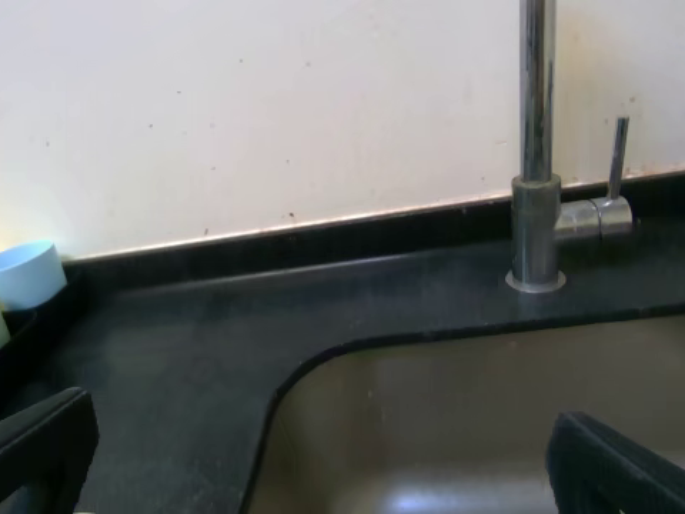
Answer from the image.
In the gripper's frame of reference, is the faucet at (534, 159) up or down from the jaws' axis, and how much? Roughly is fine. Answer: Down: 27 mm.
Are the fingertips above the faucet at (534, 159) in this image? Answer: No.
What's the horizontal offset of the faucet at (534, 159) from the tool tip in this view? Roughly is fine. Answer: Right: 162 mm.
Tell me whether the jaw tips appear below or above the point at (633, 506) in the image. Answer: Above.
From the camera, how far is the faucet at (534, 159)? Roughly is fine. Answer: 367 mm.
